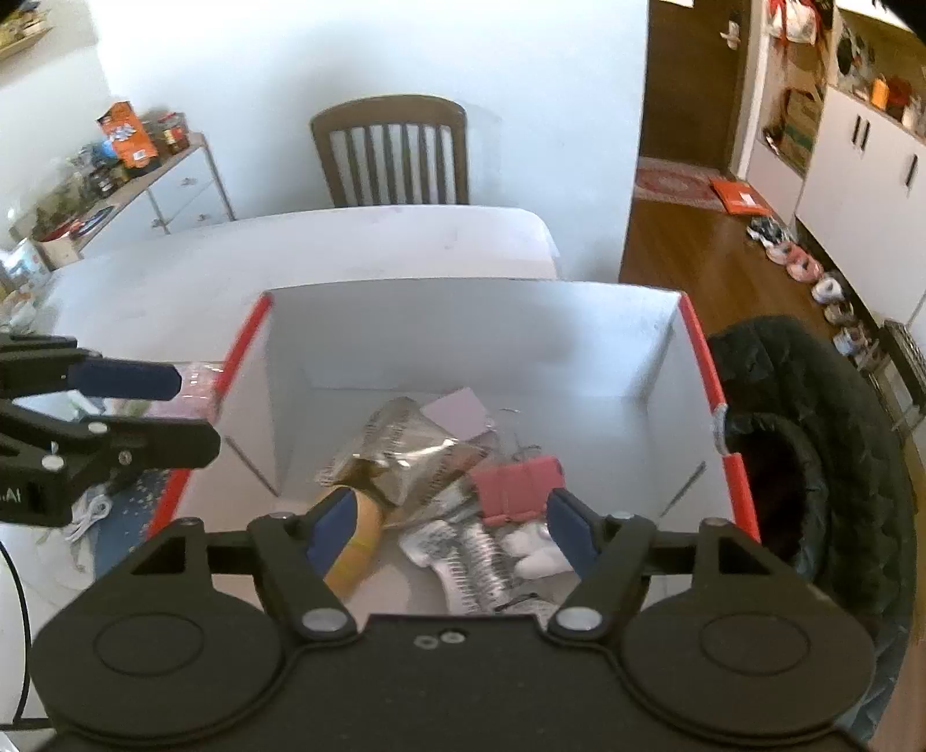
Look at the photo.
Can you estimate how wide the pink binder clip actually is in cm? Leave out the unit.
3.6
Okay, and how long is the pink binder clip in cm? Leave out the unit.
5.2
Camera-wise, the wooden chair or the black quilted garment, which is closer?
black quilted garment
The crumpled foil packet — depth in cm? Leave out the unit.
25.6
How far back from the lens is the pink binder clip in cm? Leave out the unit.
24.6
